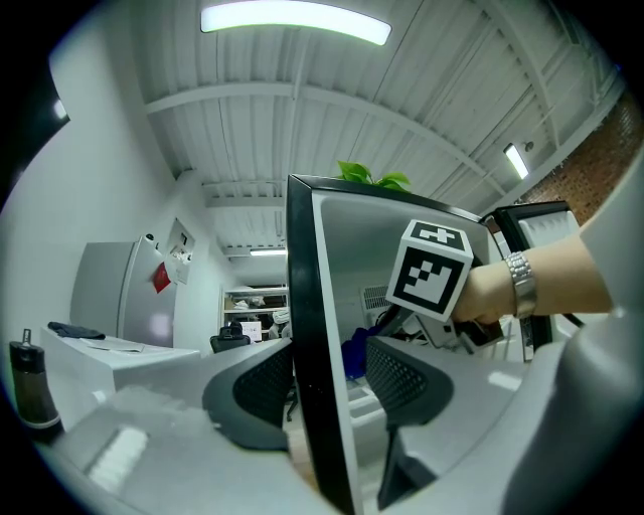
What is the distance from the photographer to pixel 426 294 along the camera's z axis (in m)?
0.12

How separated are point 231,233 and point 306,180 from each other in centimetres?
352.0

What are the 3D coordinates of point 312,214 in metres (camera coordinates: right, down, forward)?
(-0.012, -0.039, 0.124)

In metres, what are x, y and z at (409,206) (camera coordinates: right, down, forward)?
(0.100, -0.067, 0.168)

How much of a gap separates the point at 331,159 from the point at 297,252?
2128 millimetres

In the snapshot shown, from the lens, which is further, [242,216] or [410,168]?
[242,216]

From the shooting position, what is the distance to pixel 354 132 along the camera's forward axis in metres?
1.43

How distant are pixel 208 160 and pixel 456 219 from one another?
2.46 m

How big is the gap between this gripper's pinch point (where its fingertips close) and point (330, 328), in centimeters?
2.1

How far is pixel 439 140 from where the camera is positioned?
52.36 inches

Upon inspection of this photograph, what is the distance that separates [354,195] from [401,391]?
0.17m

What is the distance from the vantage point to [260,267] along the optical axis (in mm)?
3899

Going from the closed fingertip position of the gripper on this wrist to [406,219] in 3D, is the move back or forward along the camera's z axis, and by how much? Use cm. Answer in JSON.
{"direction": "forward", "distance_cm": 7.5}

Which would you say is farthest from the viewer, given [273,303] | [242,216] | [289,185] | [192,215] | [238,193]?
[273,303]

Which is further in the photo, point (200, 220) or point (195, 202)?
point (200, 220)

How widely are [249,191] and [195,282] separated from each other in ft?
5.05

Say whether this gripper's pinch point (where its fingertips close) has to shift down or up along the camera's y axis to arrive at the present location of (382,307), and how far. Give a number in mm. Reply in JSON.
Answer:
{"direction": "down", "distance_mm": 54}

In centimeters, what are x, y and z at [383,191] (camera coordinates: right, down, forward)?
(6.6, -8.1, 16.2)

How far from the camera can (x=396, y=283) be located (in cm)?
13.4

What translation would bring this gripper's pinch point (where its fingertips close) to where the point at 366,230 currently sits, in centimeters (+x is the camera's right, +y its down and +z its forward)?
(4.5, -9.4, 8.7)

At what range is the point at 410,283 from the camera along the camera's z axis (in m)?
0.13

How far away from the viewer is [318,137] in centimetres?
146.6

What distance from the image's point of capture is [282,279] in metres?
3.96

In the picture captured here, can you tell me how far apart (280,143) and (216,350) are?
2.70 meters

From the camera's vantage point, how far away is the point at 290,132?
1312 millimetres

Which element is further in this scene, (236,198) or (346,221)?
(236,198)

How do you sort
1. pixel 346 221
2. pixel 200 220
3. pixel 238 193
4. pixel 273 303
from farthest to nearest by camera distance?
pixel 273 303 > pixel 238 193 > pixel 200 220 > pixel 346 221
